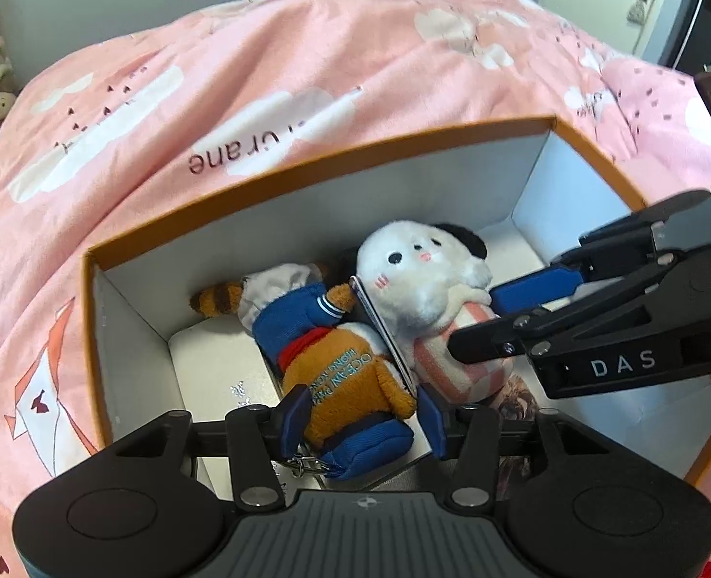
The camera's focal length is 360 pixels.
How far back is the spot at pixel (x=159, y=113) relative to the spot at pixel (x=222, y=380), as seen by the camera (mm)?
72
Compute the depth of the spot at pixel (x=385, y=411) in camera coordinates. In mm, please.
156
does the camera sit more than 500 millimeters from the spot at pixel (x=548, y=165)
No
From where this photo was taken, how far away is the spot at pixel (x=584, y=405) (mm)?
190
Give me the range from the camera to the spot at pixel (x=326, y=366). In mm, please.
164
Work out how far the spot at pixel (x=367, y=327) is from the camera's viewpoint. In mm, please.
176
